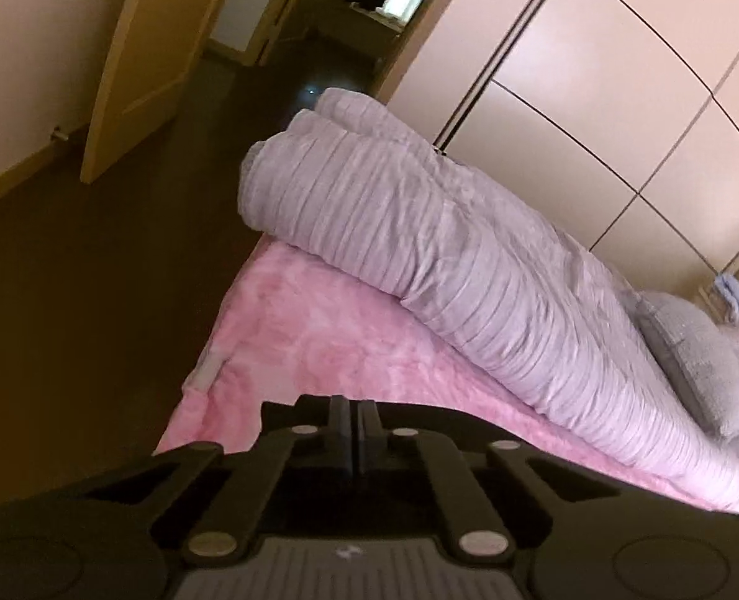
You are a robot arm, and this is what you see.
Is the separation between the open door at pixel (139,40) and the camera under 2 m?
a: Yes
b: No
a

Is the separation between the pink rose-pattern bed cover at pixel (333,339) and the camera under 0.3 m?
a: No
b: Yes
a

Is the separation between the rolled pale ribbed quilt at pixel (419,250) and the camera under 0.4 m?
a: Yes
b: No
b

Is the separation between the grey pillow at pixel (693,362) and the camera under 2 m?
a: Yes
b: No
a

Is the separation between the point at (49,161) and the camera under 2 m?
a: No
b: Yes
b

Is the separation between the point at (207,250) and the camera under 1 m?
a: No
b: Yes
a

